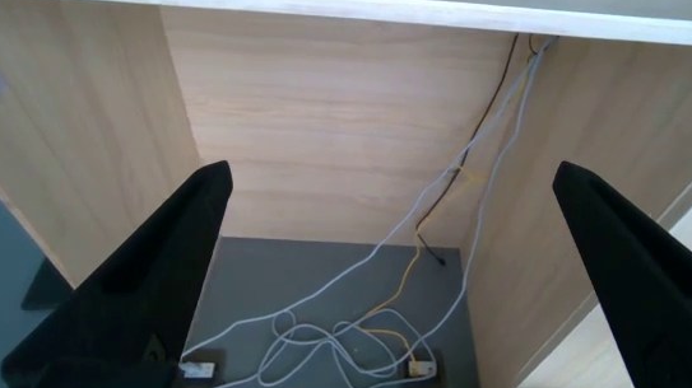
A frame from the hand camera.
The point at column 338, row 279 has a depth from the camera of 125.7cm.
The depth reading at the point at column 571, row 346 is 71.7cm.
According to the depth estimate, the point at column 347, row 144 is 105.7cm from the camera.
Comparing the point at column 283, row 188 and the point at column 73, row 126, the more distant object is the point at column 283, row 188.
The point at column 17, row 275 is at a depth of 121.5cm.
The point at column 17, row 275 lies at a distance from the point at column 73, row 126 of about 82.1cm.
